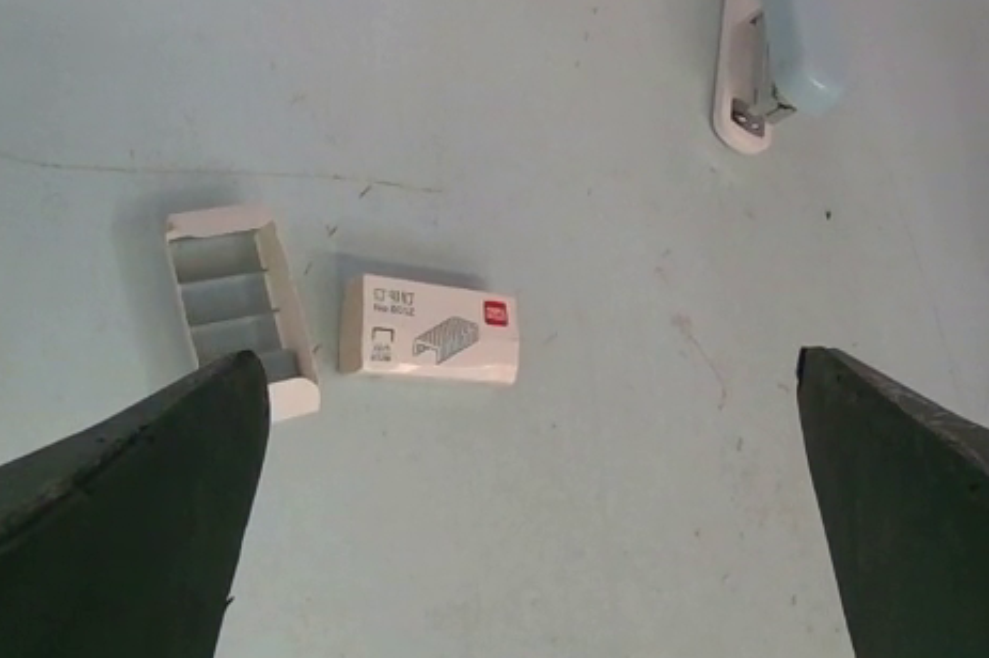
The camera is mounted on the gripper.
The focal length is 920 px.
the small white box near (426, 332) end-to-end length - 2.3 inches
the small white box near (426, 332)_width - 1.1 inches
